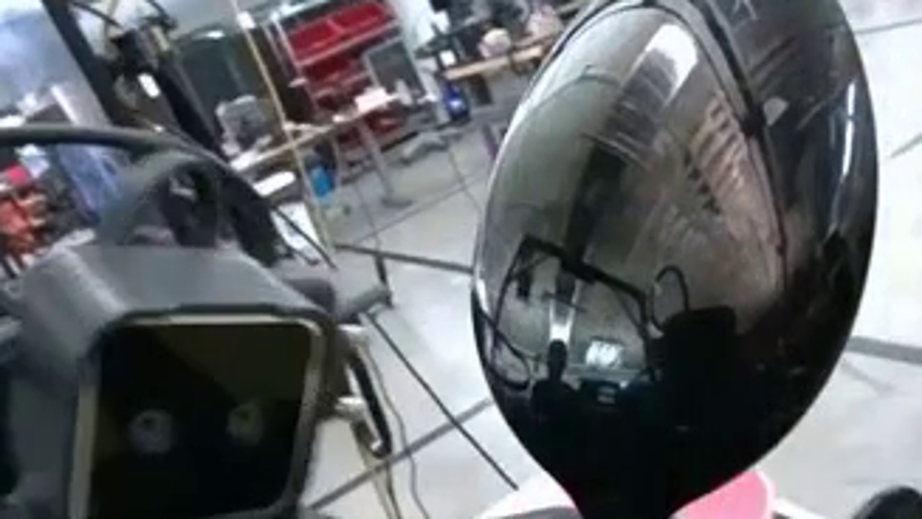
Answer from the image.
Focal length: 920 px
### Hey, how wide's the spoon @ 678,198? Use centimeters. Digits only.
4.9

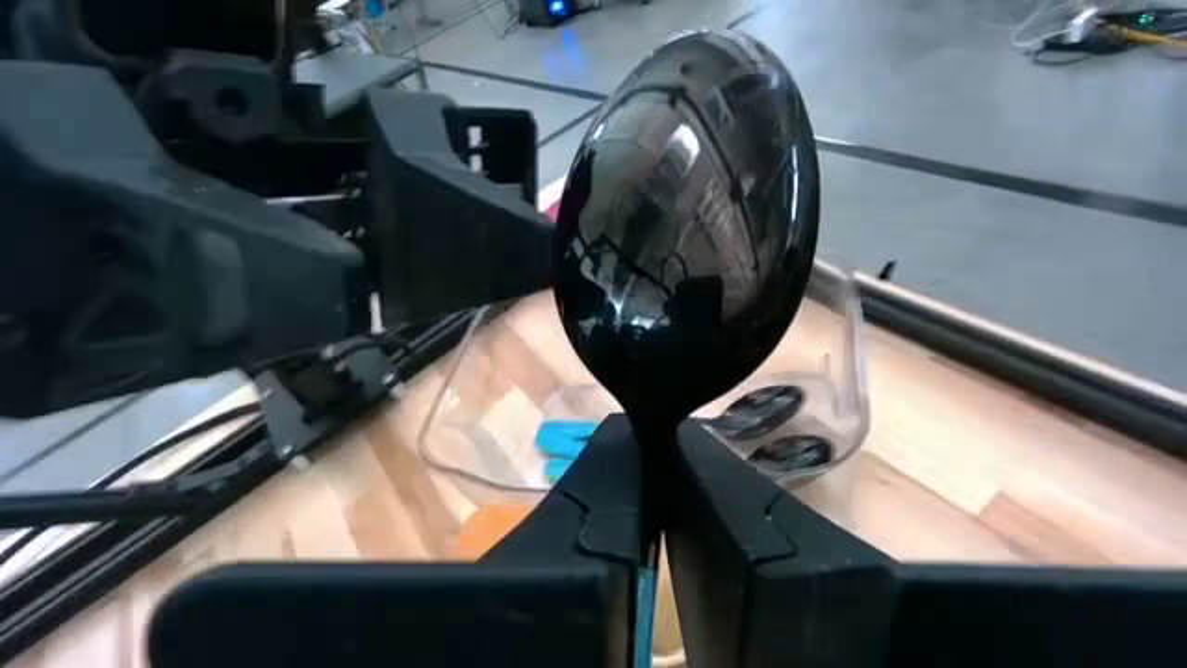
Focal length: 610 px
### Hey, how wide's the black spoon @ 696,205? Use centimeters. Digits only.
3.9

